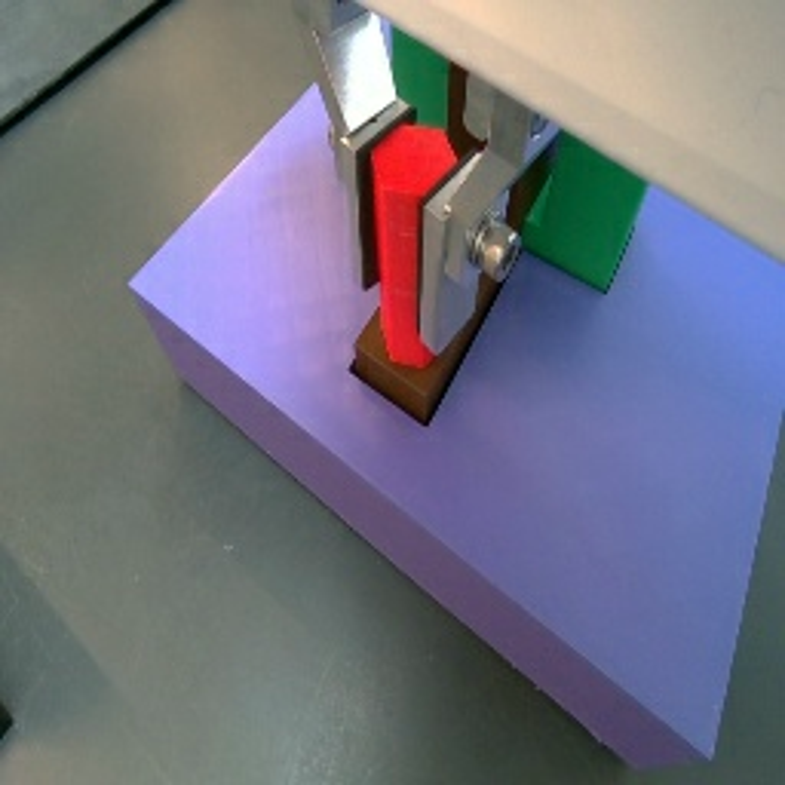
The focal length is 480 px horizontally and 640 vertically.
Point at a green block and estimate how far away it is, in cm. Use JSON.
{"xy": [581, 222], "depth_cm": 17.2}
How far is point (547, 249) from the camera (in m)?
0.186
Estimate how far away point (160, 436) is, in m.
0.228
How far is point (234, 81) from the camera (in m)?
0.349
